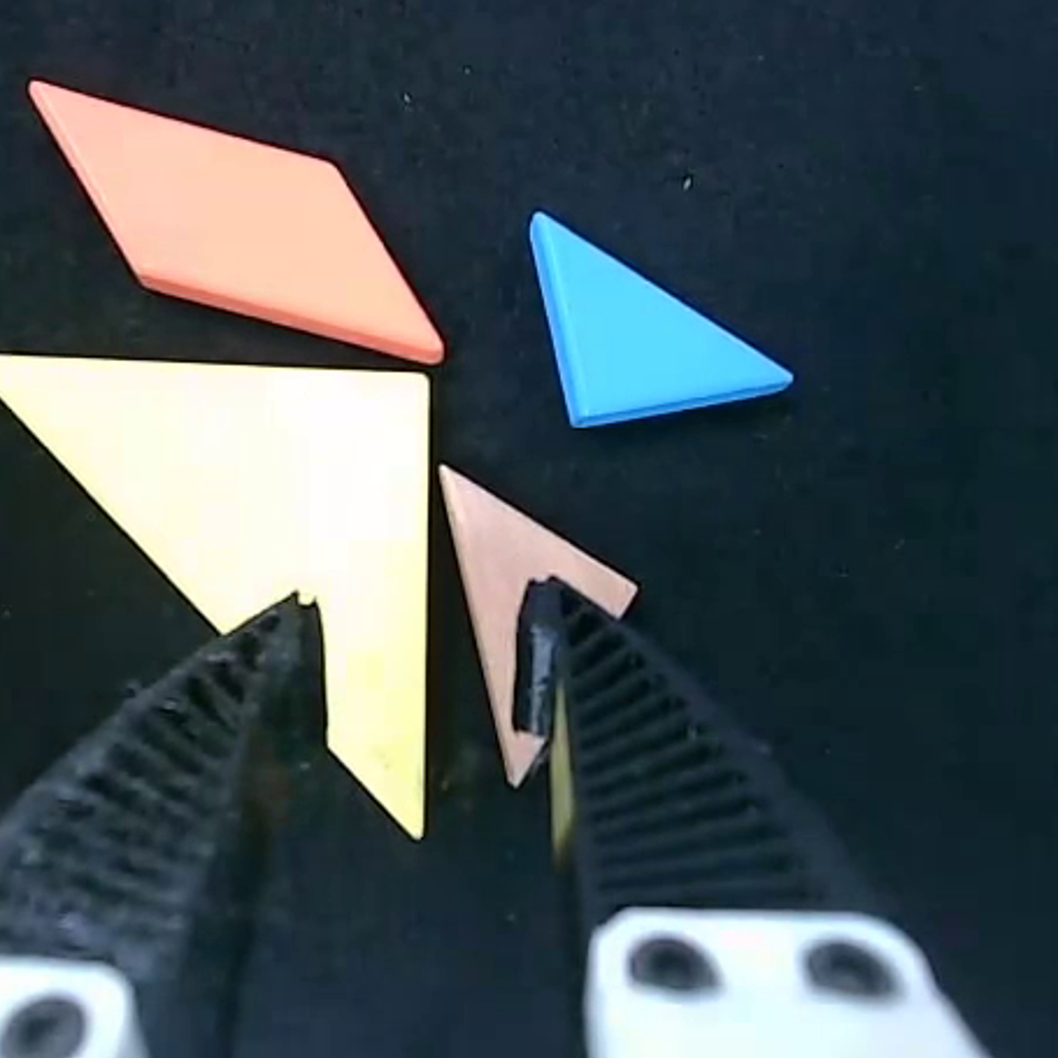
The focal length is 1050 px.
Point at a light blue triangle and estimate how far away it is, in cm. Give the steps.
Location: (645, 338)
Edge pixels: (580, 426), (666, 293)
Apparent size = sqrt((666 - 580)^2 + (426 - 293)^2) = 158 px
True size ≈ 2.5 cm
Depth = focal length * true size / apparent size = 1050 * 2.5 / 158 = 16.6 cm
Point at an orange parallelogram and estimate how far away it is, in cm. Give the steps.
Location: (233, 222)
Edge pixels: (212, 305), (258, 142)
Apparent size = sqrt((258 - 212)^2 + (305 - 142)^2) = 169 px
True size ≈ 2.8 cm
Depth = focal length * true size / apparent size = 1050 * 2.8 / 169 = 17.4 cm
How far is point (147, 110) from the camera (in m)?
0.173
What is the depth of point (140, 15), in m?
0.176
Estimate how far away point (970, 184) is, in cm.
18.0
